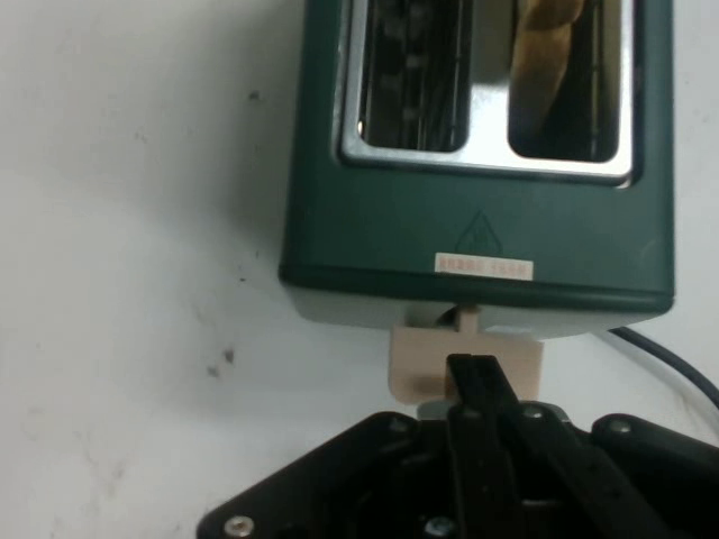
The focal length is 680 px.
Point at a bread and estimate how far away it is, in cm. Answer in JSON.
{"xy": [545, 55], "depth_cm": 22.8}
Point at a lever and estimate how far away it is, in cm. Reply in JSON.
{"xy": [417, 363], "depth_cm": 23.3}
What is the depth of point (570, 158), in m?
0.240
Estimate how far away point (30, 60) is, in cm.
39.9
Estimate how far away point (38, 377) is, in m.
0.371
